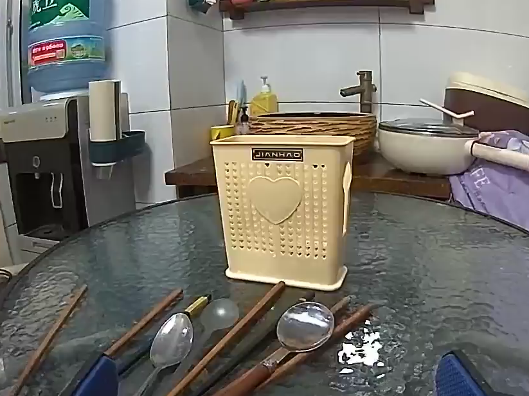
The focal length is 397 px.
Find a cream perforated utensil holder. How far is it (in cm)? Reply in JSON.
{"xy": [283, 215], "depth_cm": 40.5}
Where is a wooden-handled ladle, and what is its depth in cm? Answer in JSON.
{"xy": [304, 329], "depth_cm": 31.1}
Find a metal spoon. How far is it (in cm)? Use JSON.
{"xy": [160, 362], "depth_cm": 30.0}
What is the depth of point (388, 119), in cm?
133.0
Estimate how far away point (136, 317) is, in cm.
37.7
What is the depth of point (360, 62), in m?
1.291
